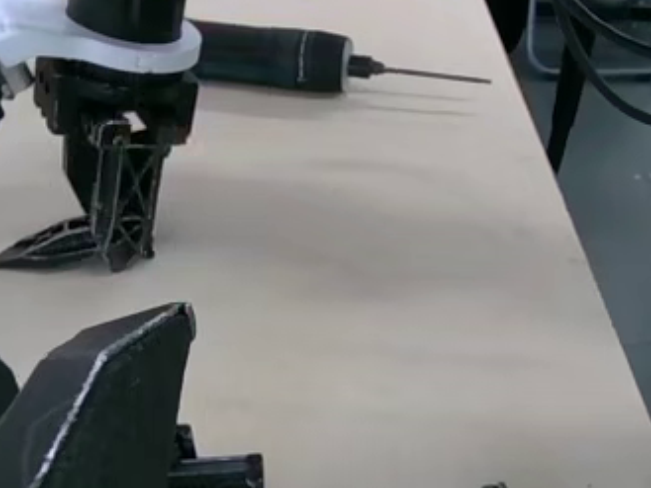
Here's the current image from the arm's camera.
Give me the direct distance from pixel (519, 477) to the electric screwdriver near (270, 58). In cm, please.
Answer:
Straight line: 32.1 centimeters.
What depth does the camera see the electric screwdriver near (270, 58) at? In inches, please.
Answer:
Approximately 20.3 inches.
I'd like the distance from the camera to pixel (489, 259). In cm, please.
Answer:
Looks like 40.1 centimeters.
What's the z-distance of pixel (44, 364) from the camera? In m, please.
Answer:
Approximately 0.077 meters.
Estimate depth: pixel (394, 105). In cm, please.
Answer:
51.5 centimeters.
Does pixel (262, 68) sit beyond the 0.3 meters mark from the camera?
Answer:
yes
